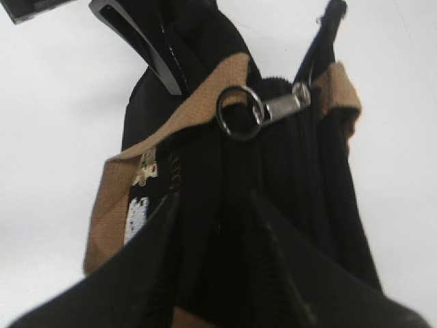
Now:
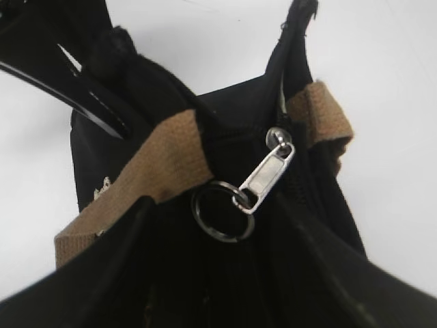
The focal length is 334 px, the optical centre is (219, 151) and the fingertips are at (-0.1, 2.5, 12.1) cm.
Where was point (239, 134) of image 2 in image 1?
[273, 81]
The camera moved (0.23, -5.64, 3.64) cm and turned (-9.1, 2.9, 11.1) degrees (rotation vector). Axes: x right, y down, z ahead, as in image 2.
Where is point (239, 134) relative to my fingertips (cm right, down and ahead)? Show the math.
Same point in image 1: (273, 81)
Lens distortion: small
Without the rotation = (273, 81) rotated by (9.1, -2.9, -11.1) degrees = (238, 16)
Disparity in y = 16 − 134 = -118 px
Pixels from centre = 16 − 151 = -135 px
Depth = (focal length × move down − pixels from centre × move ahead) / disparity = (334 × (-5.64) − (-135) × 3.64) / (-118) = (-1883.76 − (-491.4)) / (-118) = -1392.36 / (-118) = 11.8 cm
Right of the camera = (x − centre x) × depth / focal length = (239 − 219) × 11.8 / 334 = 0.7 cm
Down from the camera = (y − centre y) × depth / focal length = (134 − 151) × 11.8 / 334 = -0.6 cm
Offset = (right, down, depth) − fingertips = (0.7, -0.6, 11.8) − (-0.1, 2.5, 12.1) = (0.8, -3.1, -0.3) cm
Between the fingers? no
